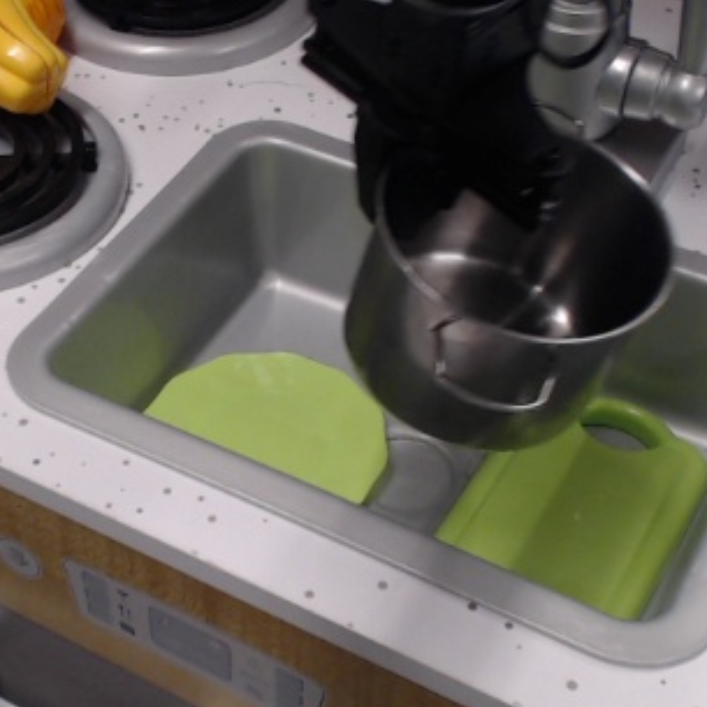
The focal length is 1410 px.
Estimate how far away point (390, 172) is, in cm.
47.0
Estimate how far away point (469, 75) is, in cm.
41.1
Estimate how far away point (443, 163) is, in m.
0.432
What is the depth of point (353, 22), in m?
0.440
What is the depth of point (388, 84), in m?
0.442
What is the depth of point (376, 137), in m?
0.448
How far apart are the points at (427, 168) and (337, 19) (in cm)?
5.4
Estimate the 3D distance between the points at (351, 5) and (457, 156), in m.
0.060
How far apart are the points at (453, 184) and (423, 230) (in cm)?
2.7
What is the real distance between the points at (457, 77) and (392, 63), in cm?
2.5
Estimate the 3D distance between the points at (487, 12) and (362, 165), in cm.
9.0
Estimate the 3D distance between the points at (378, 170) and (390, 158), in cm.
0.6
